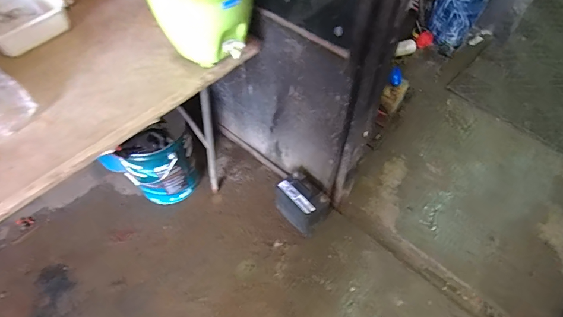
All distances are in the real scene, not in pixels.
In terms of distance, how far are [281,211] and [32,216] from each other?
1.094 metres

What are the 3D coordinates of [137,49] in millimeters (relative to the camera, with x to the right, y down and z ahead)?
(-447, -338, 1071)

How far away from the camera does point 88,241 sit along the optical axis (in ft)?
4.936

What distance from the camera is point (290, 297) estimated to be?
1351 mm

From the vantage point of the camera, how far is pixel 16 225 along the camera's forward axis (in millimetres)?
1484

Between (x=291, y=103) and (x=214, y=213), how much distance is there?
638 millimetres

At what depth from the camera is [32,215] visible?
152.2cm

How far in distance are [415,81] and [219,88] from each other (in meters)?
1.281

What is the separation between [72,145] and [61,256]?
34.04 inches

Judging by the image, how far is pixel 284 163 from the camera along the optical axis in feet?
5.071

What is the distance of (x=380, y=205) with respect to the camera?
62.05 inches

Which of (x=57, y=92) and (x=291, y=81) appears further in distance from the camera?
(x=291, y=81)

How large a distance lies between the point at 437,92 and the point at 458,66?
0.903 ft

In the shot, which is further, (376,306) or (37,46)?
(376,306)

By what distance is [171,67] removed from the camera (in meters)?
1.001

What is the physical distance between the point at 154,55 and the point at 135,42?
10.7 centimetres

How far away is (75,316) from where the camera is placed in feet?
4.306

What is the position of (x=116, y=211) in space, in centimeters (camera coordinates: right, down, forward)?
(-75.9, 24.5, 158.9)

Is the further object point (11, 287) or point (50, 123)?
point (11, 287)

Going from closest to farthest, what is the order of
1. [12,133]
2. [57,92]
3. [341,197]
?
[12,133], [57,92], [341,197]

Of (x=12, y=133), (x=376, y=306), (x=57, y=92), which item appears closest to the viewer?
(x=12, y=133)

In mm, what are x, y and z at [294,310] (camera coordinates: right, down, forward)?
(51, 581, 1317)

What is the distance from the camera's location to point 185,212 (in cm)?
156.8
